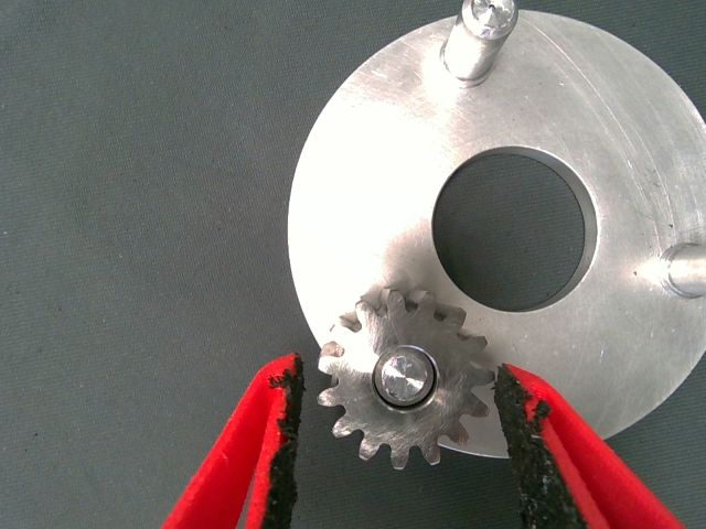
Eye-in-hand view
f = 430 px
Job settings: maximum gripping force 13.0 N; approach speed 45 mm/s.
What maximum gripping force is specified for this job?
13.0 N

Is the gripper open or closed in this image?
The gripper is open, with its two fingers spaced apart.

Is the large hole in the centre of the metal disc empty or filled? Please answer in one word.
Empty

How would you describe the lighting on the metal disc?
The disc is brightly lit, with a strong glare on its left side.

Does the point at (68, 46) fall at a range of less than 33 cm from the camera?
yes

Quick one: the pinned gear at (404, 378) or the point at (163, 213), which is farther out from the camera?
point at (163, 213)

Distance between the pinned gear at (404, 378) and the point at (514, 69) please
(Unit: centimetres) Just the number.
10.1

